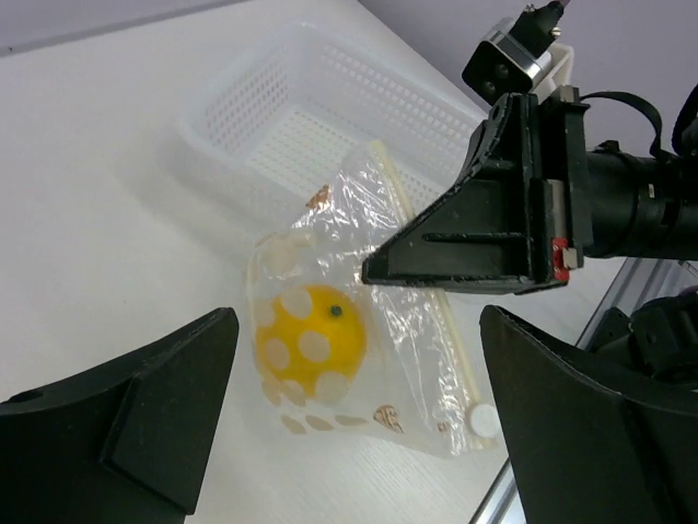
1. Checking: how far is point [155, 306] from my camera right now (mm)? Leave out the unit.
402
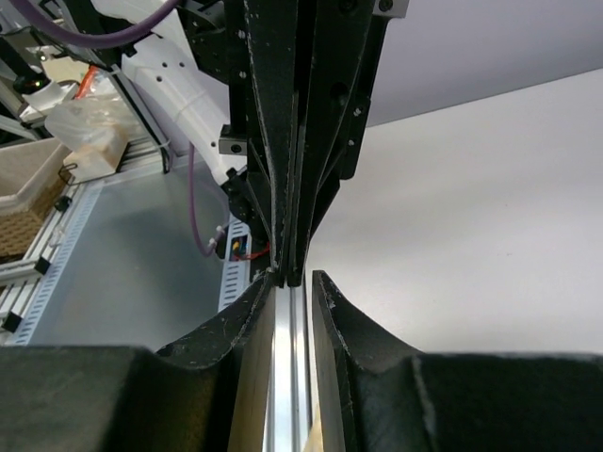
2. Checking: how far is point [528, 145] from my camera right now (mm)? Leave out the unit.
588
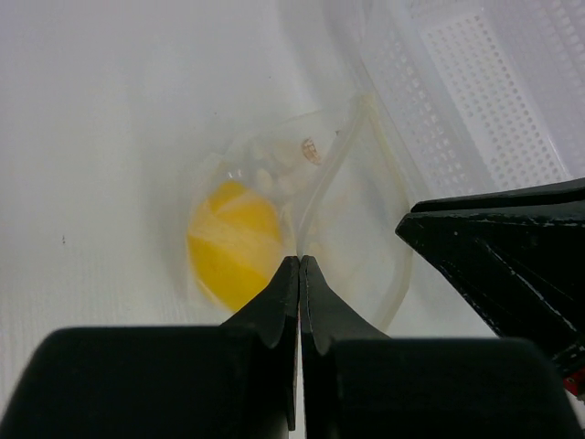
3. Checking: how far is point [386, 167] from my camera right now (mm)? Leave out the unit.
349
